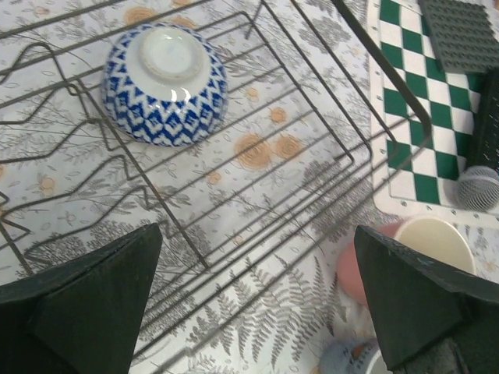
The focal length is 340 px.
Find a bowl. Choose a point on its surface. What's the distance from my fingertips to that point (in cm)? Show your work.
Where the fingertips would meet: pixel (254, 232), depth ≈ 14.9 cm
Bowl: pixel (164, 85), depth ≈ 26.4 cm
Ahead = object depth - fingertip depth = 26.4 - 14.9 = 11.5 cm
Right of the fingertips ≈ -7.3 cm
Down from the fingertips ≈ -10.2 cm
Distance = sqrt(ahead^2 + right^2 + down^2) = sqrt(11.5^2 + (-7.3)^2 + (-10.2)^2) = 17.0 cm
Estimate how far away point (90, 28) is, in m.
0.34
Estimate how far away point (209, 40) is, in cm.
36.8
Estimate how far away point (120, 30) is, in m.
0.34
